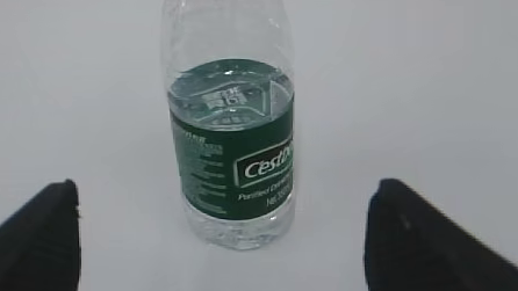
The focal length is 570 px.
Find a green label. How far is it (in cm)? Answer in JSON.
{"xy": [235, 172], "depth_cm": 25.2}
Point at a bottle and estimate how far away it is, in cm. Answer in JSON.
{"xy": [227, 43], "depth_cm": 23.4}
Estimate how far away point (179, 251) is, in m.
0.29
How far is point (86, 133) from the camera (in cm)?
37.8
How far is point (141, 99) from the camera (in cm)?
40.6
